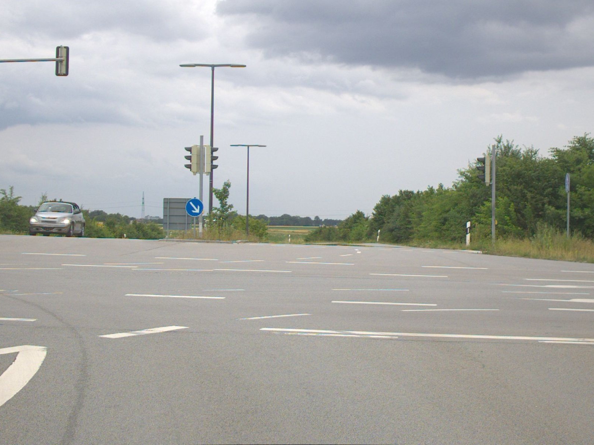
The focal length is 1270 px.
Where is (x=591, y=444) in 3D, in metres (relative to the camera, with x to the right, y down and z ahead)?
(1.89, 1.42, 8.17)

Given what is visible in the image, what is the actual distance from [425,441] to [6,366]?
163 inches

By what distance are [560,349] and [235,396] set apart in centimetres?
486

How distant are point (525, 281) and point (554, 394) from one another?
13961 millimetres

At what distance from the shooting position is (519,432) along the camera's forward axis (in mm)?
8537

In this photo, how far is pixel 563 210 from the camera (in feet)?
155

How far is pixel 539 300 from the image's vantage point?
63.3ft

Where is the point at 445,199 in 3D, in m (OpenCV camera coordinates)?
(8.00, -1.22, 68.54)

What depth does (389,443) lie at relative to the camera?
8.05 metres

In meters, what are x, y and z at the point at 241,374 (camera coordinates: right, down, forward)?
(-0.46, 1.28, 10.74)

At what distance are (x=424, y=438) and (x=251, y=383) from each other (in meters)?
2.40

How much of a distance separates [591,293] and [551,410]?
1184 centimetres

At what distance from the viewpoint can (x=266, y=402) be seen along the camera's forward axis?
9.32m

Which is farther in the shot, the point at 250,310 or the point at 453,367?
the point at 250,310

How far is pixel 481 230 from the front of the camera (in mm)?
46898

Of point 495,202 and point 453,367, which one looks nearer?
point 453,367

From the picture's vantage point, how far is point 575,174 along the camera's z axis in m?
48.8

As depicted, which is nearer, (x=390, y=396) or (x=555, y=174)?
(x=390, y=396)

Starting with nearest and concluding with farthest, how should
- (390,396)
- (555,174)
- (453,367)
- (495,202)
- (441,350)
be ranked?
(390,396) < (453,367) < (441,350) < (555,174) < (495,202)

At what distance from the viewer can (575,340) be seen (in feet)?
45.7

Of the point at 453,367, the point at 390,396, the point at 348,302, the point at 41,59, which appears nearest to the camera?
the point at 390,396

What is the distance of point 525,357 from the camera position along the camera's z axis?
12495mm

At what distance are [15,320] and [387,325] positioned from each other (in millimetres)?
4329
